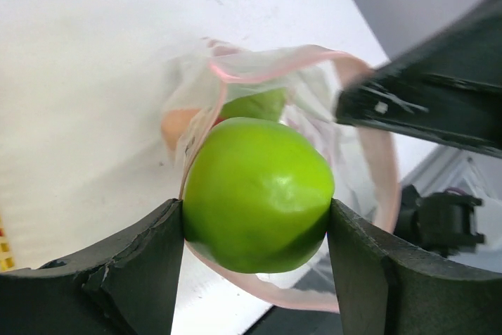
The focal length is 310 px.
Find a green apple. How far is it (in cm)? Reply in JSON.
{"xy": [259, 190], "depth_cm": 12.3}
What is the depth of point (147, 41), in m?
0.414
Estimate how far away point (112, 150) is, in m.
0.362
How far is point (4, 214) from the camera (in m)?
0.304
